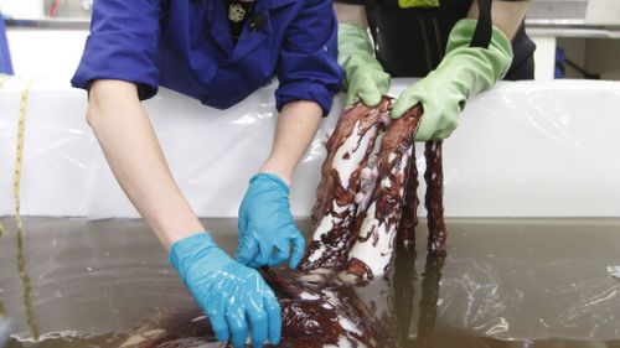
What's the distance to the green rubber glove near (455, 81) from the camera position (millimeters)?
Around 1639mm.
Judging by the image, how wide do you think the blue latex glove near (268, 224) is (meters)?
Best guess: 0.082m.
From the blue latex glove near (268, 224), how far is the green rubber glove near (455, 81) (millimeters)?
~430mm
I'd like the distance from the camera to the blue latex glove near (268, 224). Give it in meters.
1.448m from the camera.
